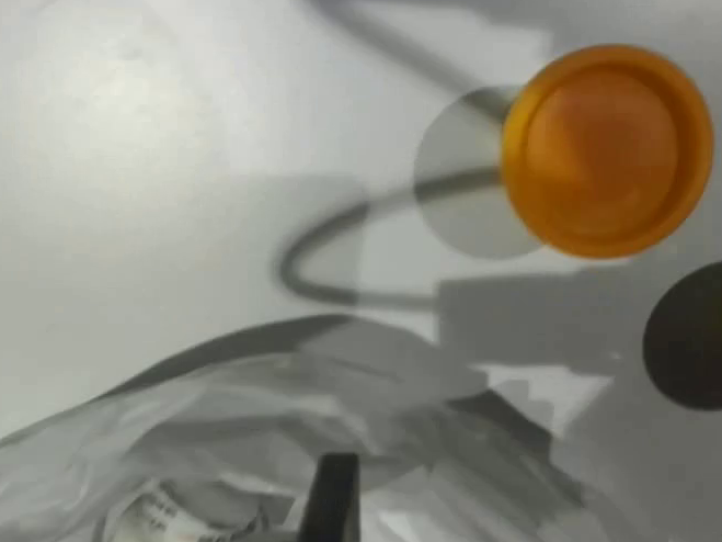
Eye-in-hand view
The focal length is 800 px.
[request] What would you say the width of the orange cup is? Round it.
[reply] approx. 0.05 m
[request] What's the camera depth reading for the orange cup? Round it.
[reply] approx. 0.19 m
